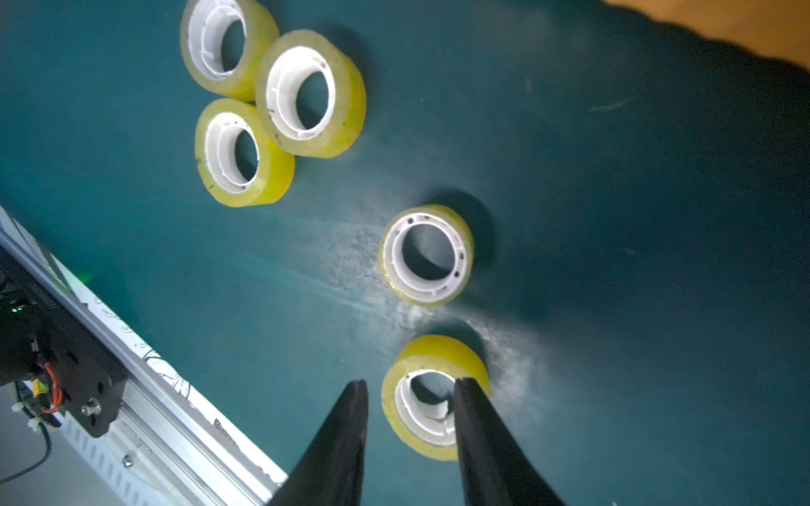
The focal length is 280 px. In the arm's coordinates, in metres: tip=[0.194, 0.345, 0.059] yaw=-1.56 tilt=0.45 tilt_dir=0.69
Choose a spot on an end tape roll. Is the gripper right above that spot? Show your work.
End tape roll: pixel (431, 353)
Going straight down, the gripper lands at: (425, 360)
Error right in the picture: about 0.003 m
Error up in the picture: about 0.002 m
Picture right, in the arm's axes = (cos(yaw), sin(yaw)) = (cos(-1.56), sin(-1.56)) = (0.011, -1.000)
Picture up, in the arm's axes = (-sin(yaw), cos(yaw)) = (1.000, 0.011)
Move = error right * picture right + error up * picture up = 0.003 * (0.011, -1.000) + 0.002 * (1.000, 0.011) = (0.002, -0.003) m
New position = tip + move = (0.194, 0.345) + (0.002, -0.003) = (0.196, 0.342) m
Distance to move = sqrt(0.002^2 + (-0.003)^2) = 0.004 m
Lined up (within 0.02 m)? 0.004 < 0.02, so yes
